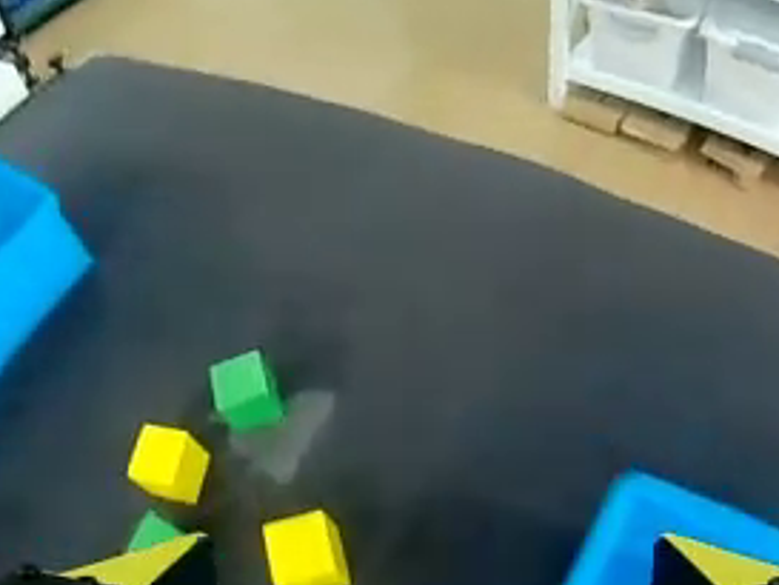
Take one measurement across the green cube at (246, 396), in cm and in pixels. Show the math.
Physical span ≈ 4.2 cm
Edge pixels: (233, 356), (257, 430)
Apparent span = √((257 − 233)² + (430 − 356)²) = 78 px
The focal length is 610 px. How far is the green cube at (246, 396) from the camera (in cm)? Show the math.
Depth = focal length × physical span / apparent span = 610 × 4.2 / 78 = 32.8 cm
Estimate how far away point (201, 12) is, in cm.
223.7
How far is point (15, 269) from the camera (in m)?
0.33
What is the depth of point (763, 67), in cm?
115.7
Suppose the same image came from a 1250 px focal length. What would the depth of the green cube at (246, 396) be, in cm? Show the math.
Depth = focal length × physical span / apparent span = 1250 × 4.2 / 78 = 67.3 cm
